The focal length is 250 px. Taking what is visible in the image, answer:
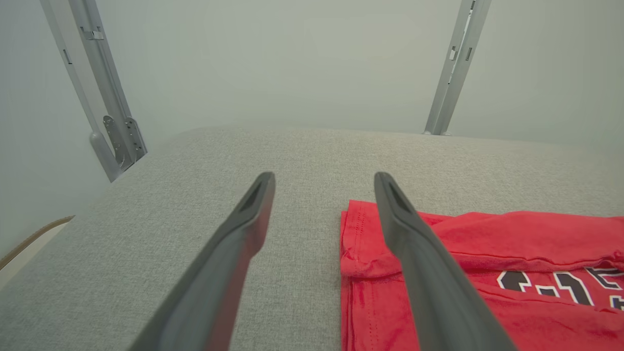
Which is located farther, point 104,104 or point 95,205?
point 104,104

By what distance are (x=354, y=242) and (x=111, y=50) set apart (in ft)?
2.88

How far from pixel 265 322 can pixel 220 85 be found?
2.346 ft

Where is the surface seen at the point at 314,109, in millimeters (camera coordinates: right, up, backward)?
(8, 208, -777)

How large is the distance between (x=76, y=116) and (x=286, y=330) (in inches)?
31.02

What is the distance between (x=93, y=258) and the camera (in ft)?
0.78

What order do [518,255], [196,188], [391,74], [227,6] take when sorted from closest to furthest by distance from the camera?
[518,255], [196,188], [227,6], [391,74]

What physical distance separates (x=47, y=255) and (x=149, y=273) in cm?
12.3

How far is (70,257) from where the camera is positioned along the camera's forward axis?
240 mm

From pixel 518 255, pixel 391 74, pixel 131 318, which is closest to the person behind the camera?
pixel 131 318

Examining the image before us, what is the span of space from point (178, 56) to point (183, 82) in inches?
2.89

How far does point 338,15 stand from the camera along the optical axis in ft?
2.06

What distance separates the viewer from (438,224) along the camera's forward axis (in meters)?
0.24

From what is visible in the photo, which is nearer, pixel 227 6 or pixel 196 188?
pixel 196 188

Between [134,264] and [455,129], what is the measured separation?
890 mm

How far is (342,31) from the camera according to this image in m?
0.65

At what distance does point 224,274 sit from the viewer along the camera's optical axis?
6.7cm

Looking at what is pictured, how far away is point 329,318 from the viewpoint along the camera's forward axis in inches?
7.79

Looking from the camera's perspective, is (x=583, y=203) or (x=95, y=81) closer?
(x=583, y=203)

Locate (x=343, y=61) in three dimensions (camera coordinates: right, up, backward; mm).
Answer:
(90, 325, -694)

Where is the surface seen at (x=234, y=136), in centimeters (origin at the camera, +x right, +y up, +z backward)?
(-13.9, 7.0, -44.9)

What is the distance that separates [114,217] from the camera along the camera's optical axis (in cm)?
28.4

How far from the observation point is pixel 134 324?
0.19m
